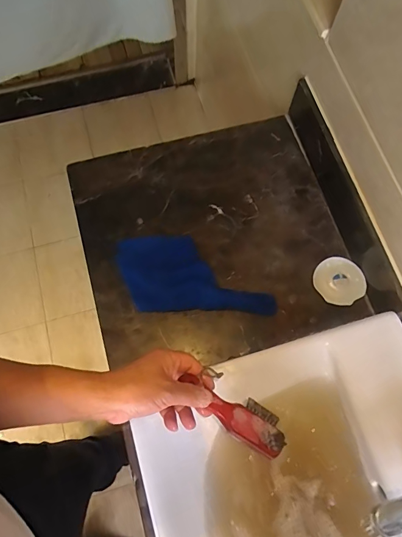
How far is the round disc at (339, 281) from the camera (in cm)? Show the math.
Edge pixels: (312, 282), (366, 282)
True size ≈ 10.3 cm
Apparent size = 366 - 312 = 54 px
Focal length ≈ 380 px
Distance = focal length × true size / apparent size = 380 × 10.3 / 54 = 72.5 cm
